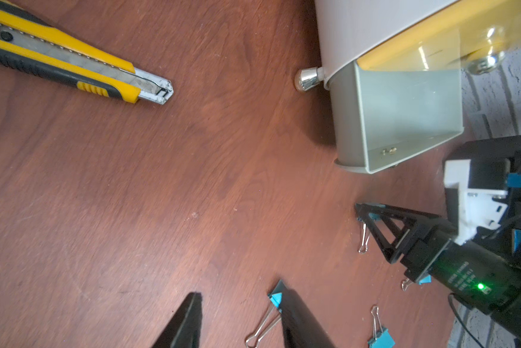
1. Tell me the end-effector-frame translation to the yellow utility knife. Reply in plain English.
0.146m to the left, 0.108m up and 0.086m forward in the gripper frame.
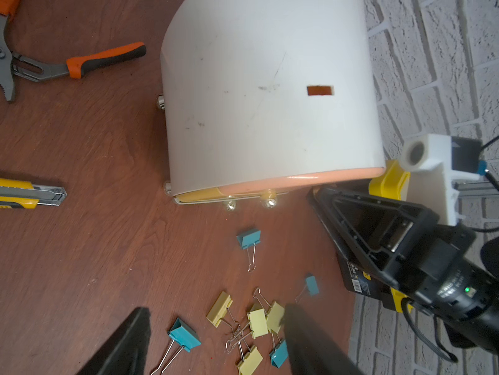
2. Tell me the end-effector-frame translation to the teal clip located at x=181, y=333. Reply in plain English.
0.059m to the left, 0.241m down and 0.135m forward in the gripper frame.
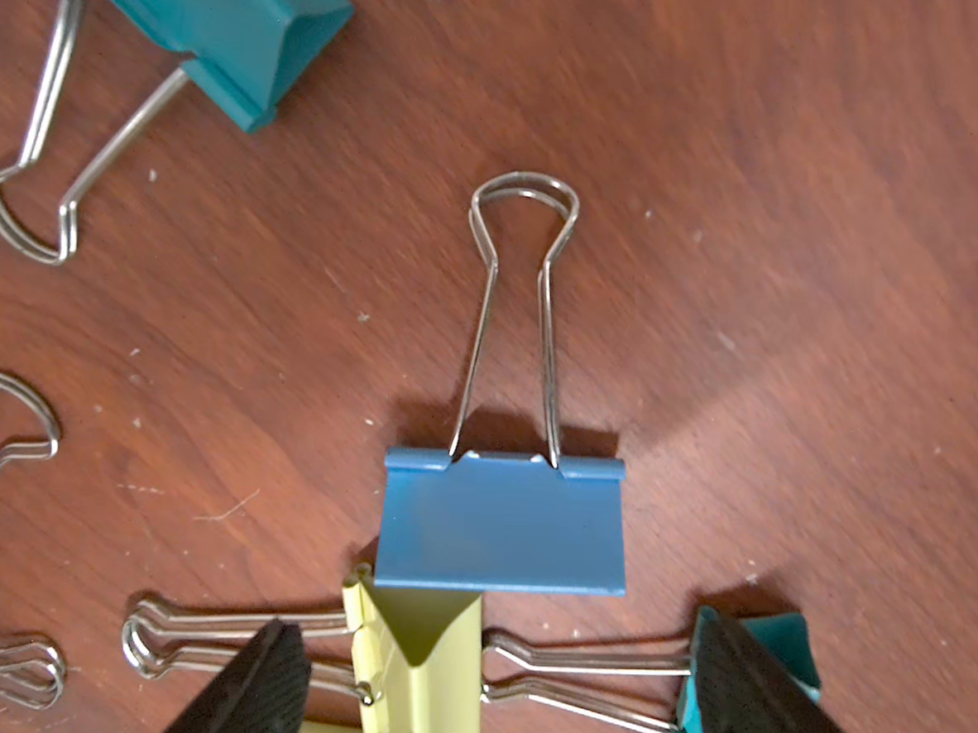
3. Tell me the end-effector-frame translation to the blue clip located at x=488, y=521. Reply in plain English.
0.004m to the left, 0.005m up and 0.025m forward in the gripper frame.
